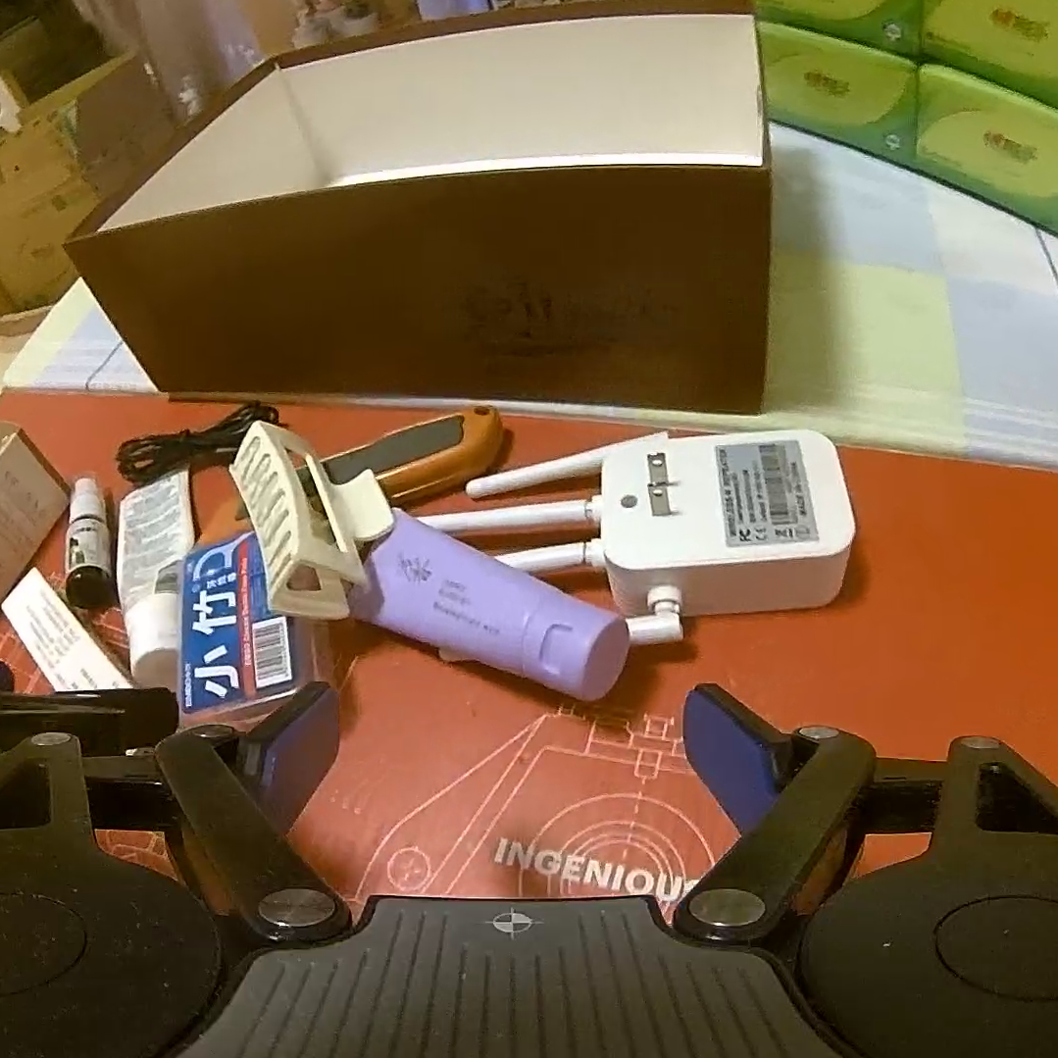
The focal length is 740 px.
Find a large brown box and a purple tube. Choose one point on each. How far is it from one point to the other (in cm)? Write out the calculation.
Large brown box: pixel (510, 202), depth ≈ 24.3 cm
Purple tube: pixel (428, 587), depth ≈ 24.9 cm
Offset in the image plane ≈ 13.8 cm
Depth offset = 24.9 - 24.3 = 0.6 cm
Total distance = sqrt(offset in the image plane^2 + depth offset^2) = sqrt(13.8^2 + 0.6^2) = 13.8 cm
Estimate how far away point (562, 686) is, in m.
0.216
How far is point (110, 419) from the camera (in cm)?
41.1
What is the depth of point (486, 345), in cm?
30.9
